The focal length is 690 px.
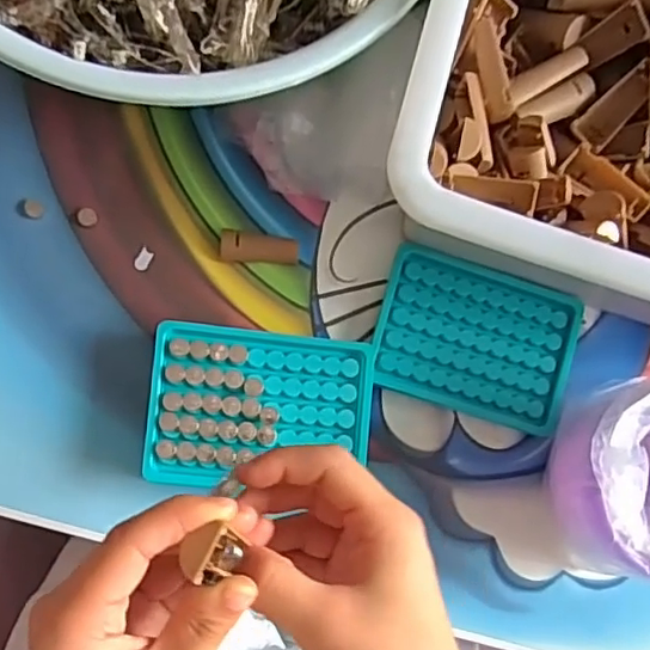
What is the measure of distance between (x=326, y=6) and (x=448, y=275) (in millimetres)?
170

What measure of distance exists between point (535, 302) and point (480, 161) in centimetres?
12.4

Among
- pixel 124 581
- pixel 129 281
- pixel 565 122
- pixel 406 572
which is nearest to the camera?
pixel 124 581

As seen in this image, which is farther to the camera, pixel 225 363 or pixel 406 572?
pixel 225 363

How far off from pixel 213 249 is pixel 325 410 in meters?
0.130

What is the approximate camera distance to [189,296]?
17.70 inches

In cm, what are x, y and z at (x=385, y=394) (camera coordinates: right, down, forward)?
(4.0, 4.8, 45.1)

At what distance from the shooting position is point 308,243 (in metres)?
0.463

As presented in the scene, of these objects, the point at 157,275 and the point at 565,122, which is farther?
the point at 157,275

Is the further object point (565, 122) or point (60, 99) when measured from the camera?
point (60, 99)

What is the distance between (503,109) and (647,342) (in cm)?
20.4

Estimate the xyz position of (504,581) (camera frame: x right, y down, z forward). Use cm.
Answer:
(11.9, 17.0, 43.4)

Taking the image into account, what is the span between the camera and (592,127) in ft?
1.344

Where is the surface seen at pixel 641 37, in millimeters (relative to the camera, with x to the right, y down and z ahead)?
(168, -149, 399)

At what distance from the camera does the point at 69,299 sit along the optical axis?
434mm

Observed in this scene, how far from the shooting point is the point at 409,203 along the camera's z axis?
352mm

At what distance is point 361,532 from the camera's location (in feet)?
0.797

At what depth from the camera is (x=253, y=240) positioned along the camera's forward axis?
451 mm

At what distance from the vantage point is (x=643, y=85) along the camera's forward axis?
1.297ft

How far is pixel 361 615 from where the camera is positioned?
225mm

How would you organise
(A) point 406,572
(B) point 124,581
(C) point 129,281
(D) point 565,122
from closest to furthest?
(B) point 124,581 → (A) point 406,572 → (D) point 565,122 → (C) point 129,281

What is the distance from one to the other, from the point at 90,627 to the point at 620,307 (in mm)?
407

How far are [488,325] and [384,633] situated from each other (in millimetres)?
272
